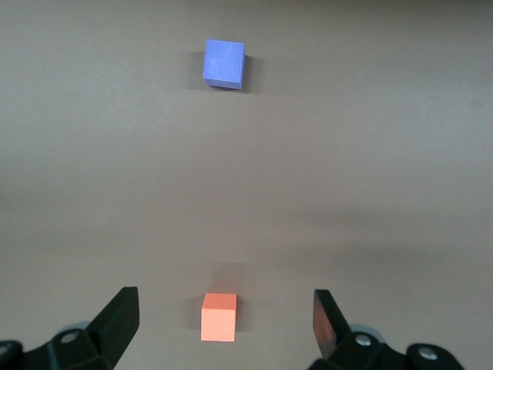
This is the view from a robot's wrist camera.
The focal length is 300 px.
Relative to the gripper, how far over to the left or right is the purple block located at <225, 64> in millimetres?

It comes to 22 millimetres left.

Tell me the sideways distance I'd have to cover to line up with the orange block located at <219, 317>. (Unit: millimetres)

38 millimetres left to line up with the orange block located at <219, 317>.

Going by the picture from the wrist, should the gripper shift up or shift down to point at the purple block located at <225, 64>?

Up in the wrist-cam view.

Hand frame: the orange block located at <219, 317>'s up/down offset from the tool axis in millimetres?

Should be 217 millimetres down.

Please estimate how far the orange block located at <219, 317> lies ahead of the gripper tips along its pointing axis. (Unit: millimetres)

Around 347 millimetres to go.

